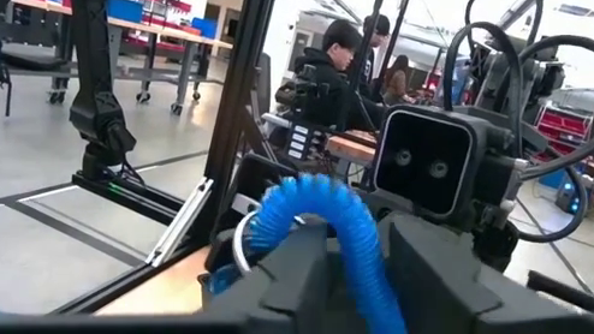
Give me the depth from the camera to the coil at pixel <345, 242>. 10.1 centimeters
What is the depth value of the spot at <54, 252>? 185.3 centimeters
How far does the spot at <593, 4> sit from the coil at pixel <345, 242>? 559.9 centimeters
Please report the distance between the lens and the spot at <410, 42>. 466.9 centimeters
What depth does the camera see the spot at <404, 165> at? 18.8 centimeters
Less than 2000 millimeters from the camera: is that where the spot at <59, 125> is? no
